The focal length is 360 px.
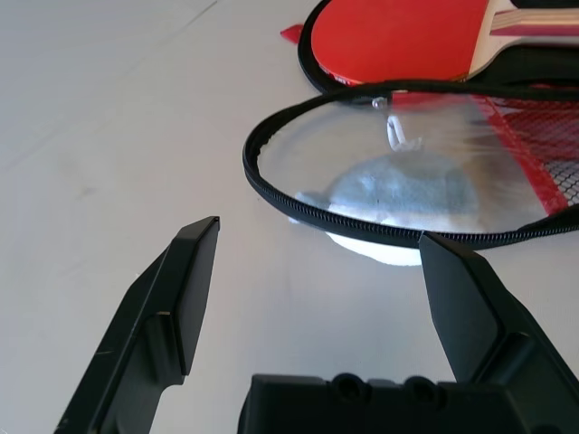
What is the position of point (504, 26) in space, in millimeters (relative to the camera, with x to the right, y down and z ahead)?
(168, -151, 278)

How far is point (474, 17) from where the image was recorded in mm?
291

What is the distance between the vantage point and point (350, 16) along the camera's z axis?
333mm

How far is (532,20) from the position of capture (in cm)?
27.0

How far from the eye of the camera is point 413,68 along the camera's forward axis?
0.947 feet

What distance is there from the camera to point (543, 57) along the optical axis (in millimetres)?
265

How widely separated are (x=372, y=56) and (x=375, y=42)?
0.055 feet

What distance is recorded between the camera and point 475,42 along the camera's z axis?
0.922 ft

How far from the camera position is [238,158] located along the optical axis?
0.300 meters

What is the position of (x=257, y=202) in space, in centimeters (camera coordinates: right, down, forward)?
(-2.5, -1.3, 28.1)

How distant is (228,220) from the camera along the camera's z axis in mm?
281

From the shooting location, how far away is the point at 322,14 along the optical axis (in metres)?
0.342

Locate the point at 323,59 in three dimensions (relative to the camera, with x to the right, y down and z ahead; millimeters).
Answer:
(30, -142, 317)
